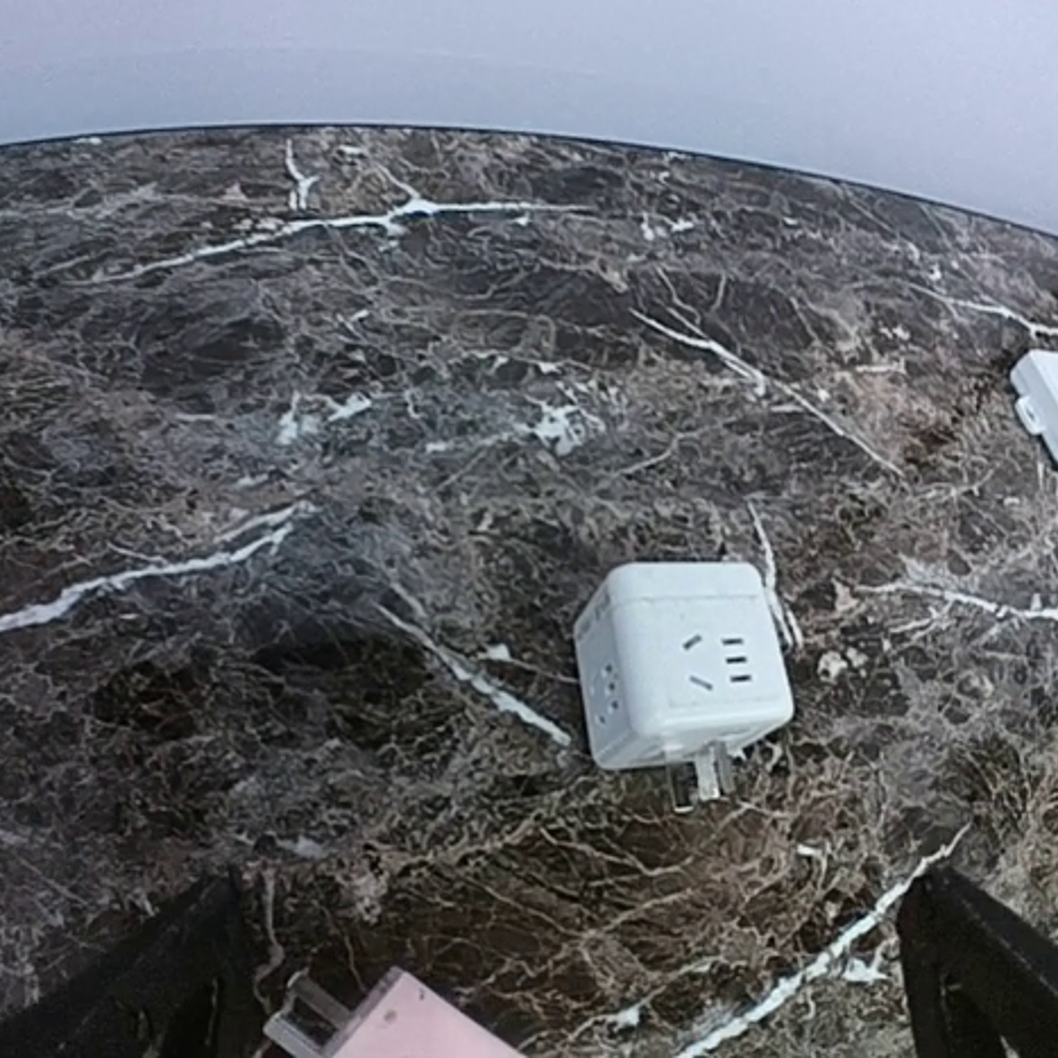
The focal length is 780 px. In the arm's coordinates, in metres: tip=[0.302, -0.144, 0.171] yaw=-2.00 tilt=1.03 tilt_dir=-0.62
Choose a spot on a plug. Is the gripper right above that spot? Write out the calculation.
Plug: pixel (680, 660)
Where the gripper would land: (442, 951)
Offset right in the image: about 0.063 m
Offset up in the image: about 0.087 m
Image right, in the arm's axes = (cos(yaw), sin(yaw)) = (cos(-2.00), sin(-2.00)) = (-0.416, -0.909)
Image up, in the arm's axes = (-sin(yaw), cos(yaw)) = (0.909, -0.416)
Move = offset right * image right + offset up * image up = 0.063 * (-0.416, -0.909) + 0.087 * (0.909, -0.416) = (0.053, -0.093) m
Target = tip + move = (0.302, -0.144) + (0.053, -0.093) = (0.355, -0.237) m
Distance to move = sqrt(0.053^2 + (-0.093)^2) = 0.107 m
Lined up (within 0.02 m)? 0.107 >= 0.02, so no
